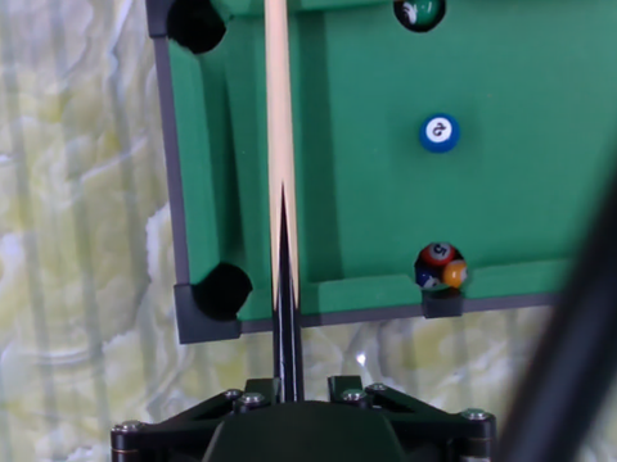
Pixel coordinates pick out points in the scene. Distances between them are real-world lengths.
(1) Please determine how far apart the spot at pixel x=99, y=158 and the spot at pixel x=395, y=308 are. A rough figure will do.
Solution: 25 cm
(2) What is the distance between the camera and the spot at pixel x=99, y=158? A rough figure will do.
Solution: 44 cm
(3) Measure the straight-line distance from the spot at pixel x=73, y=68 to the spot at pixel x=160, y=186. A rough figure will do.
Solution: 11 cm
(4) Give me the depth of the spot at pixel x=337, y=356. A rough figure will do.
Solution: 44 cm
